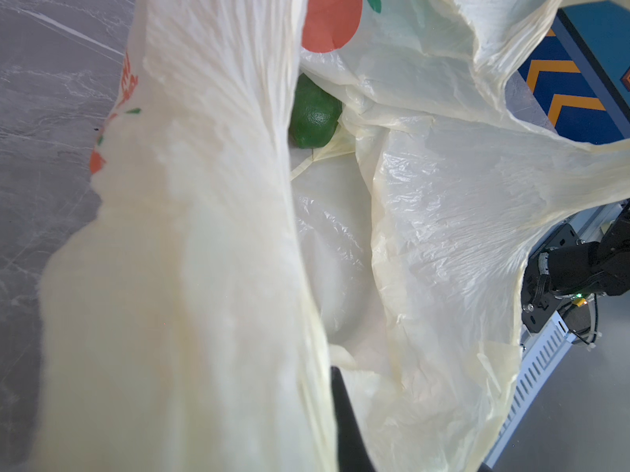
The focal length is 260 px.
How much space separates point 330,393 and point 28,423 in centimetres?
25.4

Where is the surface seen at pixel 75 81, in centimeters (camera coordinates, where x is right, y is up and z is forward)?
(-22.8, 13.8, 26.2)

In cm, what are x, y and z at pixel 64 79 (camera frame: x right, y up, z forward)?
(-23.5, 13.9, 26.0)

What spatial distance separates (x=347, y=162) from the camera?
0.328m

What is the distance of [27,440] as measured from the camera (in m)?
0.196

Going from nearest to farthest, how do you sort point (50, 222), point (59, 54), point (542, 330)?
point (50, 222) < point (59, 54) < point (542, 330)

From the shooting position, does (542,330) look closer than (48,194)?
No

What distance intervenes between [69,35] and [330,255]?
0.332 meters

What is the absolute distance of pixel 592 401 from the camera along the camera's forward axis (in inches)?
13.87

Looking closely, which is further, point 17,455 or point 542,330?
point 542,330

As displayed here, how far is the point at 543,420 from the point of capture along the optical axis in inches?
12.64

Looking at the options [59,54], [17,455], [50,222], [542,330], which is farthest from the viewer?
[542,330]

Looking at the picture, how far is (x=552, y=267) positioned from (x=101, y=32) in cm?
61.2

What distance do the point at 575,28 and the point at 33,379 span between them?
87.9 cm

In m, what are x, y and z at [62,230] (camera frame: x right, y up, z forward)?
(-0.209, 0.005, 0.231)

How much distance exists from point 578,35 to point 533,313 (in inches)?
20.04

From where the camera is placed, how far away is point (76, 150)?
24.8cm

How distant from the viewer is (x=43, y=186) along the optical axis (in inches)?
9.24

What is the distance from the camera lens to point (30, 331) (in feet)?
0.690

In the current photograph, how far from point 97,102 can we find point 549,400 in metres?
0.609

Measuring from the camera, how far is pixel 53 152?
24.3 centimetres

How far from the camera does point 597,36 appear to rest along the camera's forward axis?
44.9cm

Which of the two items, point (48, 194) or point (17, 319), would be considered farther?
point (48, 194)
